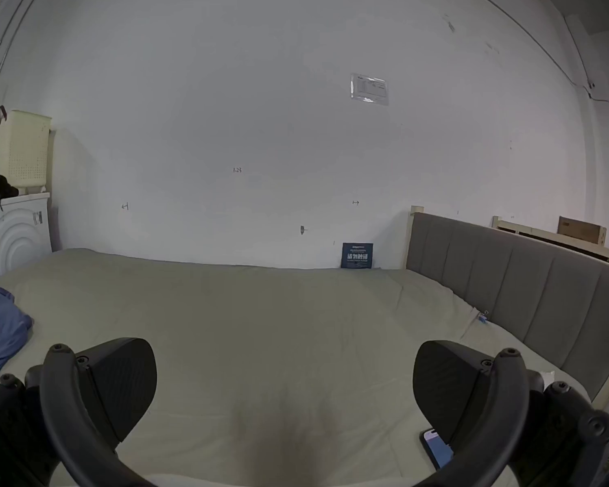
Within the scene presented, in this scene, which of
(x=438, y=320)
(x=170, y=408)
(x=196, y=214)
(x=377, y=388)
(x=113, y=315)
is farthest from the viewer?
(x=196, y=214)

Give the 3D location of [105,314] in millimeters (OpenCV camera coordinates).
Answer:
(-571, 221, 488)

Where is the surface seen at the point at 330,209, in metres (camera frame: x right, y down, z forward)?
(0.130, -0.168, 1.152)

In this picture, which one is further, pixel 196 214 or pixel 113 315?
pixel 196 214

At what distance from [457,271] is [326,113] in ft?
3.085

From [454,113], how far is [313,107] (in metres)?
0.933

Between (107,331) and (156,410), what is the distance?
0.980 feet

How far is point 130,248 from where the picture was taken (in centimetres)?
104.4

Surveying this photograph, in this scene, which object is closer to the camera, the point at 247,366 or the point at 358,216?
the point at 247,366

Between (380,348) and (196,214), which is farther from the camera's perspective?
(196,214)

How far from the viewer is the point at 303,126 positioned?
3.405 ft

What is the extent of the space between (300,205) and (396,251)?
606 millimetres

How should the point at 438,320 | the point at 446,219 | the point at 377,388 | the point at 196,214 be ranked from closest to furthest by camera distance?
the point at 377,388
the point at 438,320
the point at 446,219
the point at 196,214

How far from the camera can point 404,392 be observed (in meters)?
0.386

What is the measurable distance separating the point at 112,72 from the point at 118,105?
0.837 feet

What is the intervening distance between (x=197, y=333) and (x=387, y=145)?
1.200m

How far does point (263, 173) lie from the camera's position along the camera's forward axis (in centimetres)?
106.5

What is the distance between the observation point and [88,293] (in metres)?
0.559

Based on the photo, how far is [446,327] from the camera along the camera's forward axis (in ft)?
1.919

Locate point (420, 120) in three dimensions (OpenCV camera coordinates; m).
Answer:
(0.685, -0.696, 1.107)

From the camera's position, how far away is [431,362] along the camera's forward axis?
7.3 cm

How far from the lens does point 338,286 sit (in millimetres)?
919

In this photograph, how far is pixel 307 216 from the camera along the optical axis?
1144 mm
